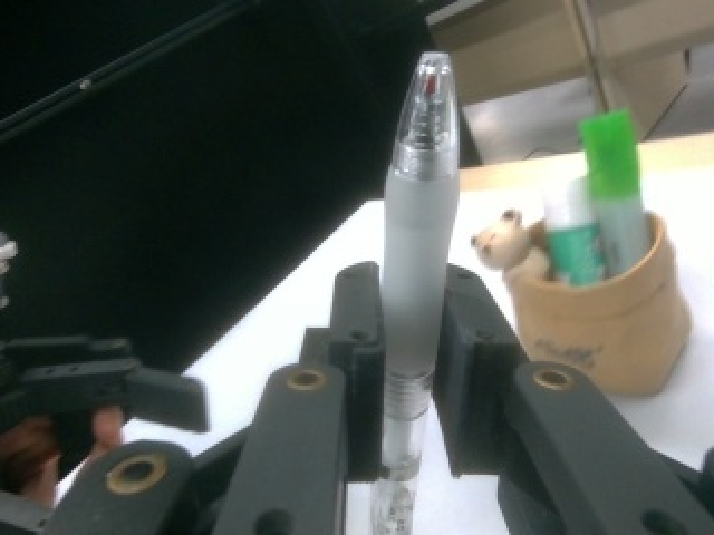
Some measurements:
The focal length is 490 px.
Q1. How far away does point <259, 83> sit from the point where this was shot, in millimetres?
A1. 1254 mm

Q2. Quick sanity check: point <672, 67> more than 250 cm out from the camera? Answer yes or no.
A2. No

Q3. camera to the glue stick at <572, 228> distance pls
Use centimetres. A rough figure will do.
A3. 24 cm

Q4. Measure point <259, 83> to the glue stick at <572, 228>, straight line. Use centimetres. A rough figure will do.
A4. 117 cm

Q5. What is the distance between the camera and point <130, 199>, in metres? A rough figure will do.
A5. 1.09 m

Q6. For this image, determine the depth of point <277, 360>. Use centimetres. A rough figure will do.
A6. 45 cm

